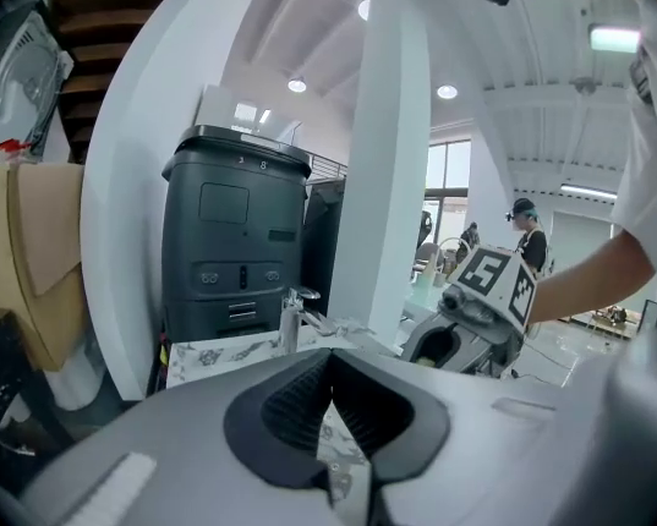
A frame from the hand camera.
Prompt: What's nearer the camera in this picture, the dark grey bin at (x=234, y=239) or the surface at (x=469, y=190)?
Response: the dark grey bin at (x=234, y=239)

Prompt: Say how far the surface at (x=267, y=115) is from the dark grey bin at (x=234, y=239). [cm]
Response: 572.9 cm

Prompt: Camera distance of the surface at (x=296, y=102), in cm?
Response: 425.7 cm

